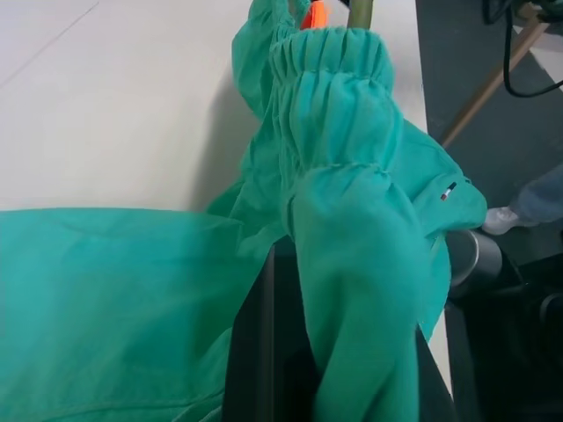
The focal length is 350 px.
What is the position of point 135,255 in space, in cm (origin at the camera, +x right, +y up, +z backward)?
(-8.5, -2.5, -20.2)

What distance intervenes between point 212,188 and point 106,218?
8.1 centimetres

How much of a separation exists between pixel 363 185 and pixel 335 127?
0.017m

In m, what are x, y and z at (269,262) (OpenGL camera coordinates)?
(-0.002, -0.010, -0.072)

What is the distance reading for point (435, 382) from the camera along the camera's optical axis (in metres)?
0.060

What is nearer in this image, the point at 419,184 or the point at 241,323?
the point at 241,323

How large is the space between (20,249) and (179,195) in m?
0.101

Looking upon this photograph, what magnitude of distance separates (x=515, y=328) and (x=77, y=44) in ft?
1.652

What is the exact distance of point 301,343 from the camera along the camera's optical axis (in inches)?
2.42

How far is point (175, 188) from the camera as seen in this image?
0.260 metres

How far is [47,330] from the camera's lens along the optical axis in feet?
0.587

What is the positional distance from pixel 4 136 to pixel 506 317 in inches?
18.64

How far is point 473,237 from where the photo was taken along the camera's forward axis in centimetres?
39.1

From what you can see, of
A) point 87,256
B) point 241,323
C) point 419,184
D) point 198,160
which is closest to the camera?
point 241,323

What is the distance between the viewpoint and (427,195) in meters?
0.111

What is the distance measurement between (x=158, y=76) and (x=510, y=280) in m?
0.429

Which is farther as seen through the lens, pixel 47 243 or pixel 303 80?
pixel 47 243

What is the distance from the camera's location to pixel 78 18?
340 mm

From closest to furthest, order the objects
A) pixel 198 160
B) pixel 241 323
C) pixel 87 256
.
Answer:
1. pixel 241 323
2. pixel 87 256
3. pixel 198 160

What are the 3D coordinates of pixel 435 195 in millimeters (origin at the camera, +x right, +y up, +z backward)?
(50, 6, -111)

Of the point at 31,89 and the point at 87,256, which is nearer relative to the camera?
the point at 87,256

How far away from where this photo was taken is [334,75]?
0.083 metres

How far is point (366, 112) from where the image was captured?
2.97 inches
